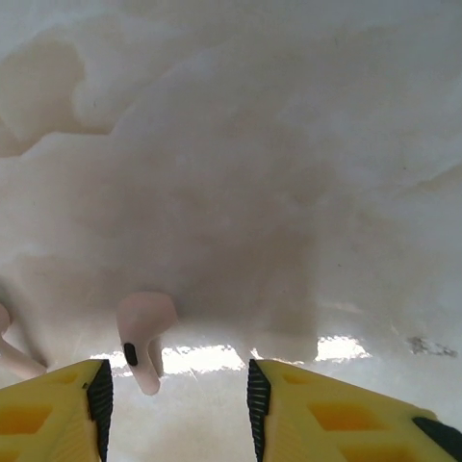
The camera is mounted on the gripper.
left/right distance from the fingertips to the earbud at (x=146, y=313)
Something like 0.9 centimetres left.

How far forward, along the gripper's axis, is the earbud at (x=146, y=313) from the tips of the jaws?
1.5 centimetres from the fingertips.

